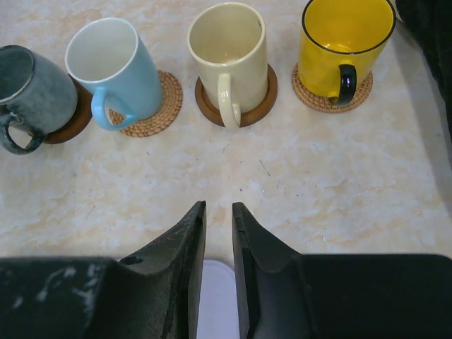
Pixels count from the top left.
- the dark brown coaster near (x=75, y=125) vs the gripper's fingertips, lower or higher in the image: Higher
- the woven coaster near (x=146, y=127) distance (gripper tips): 25 cm
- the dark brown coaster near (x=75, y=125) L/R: Left
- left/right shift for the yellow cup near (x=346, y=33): 15 cm to the right
